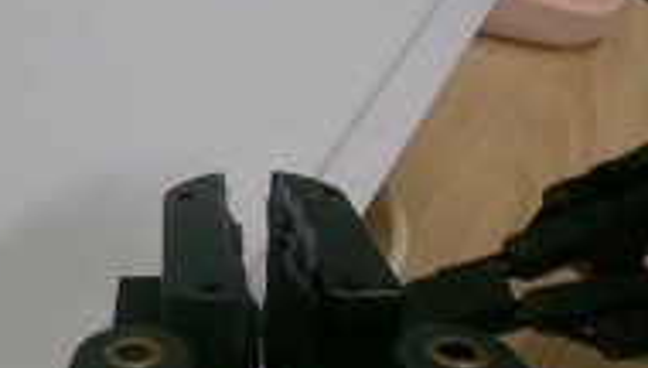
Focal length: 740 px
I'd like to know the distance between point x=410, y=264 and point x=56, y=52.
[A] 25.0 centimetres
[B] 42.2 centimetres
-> [A]
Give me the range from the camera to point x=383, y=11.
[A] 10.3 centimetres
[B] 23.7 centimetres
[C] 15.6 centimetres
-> [C]
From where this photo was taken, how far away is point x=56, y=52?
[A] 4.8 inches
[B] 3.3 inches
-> [A]
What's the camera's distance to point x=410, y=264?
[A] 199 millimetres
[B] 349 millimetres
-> [B]
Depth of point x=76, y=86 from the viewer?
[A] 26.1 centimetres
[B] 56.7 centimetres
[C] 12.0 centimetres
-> [C]
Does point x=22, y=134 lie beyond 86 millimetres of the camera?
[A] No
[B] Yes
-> [B]
